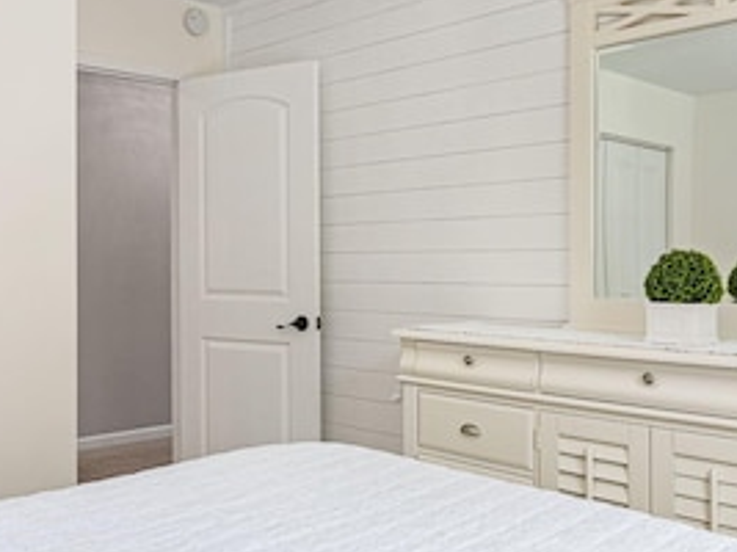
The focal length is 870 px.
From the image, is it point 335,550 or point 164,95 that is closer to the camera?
point 335,550

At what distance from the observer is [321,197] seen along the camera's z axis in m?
4.01

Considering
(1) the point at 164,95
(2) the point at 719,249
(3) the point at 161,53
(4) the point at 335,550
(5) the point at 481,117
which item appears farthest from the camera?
(1) the point at 164,95

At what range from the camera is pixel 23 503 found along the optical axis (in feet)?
5.52

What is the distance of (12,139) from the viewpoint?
297 centimetres

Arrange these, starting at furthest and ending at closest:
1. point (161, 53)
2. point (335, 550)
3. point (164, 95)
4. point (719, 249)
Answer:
point (164, 95) → point (161, 53) → point (719, 249) → point (335, 550)

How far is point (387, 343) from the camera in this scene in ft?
12.4

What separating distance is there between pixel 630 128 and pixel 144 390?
394cm

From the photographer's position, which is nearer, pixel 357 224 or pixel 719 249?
pixel 719 249

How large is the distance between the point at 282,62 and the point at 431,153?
1.05 metres

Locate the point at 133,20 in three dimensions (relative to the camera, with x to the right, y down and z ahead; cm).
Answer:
(-113, -123, 405)

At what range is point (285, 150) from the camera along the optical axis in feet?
12.9

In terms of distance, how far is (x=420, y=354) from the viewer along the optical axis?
3.13m

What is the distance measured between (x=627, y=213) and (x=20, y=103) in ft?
7.04

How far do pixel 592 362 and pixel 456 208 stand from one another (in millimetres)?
1043

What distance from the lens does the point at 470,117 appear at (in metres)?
3.43

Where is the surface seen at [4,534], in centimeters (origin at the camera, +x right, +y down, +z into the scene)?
(-63, 44, 148)

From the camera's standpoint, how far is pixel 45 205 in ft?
10.1

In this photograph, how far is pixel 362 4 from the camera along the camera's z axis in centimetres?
380

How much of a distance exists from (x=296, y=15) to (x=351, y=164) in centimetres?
81

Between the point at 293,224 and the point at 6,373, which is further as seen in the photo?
the point at 293,224

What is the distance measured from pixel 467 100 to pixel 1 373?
6.63 feet

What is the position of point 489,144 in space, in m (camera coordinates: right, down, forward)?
(0.46, -0.51, 3.37)
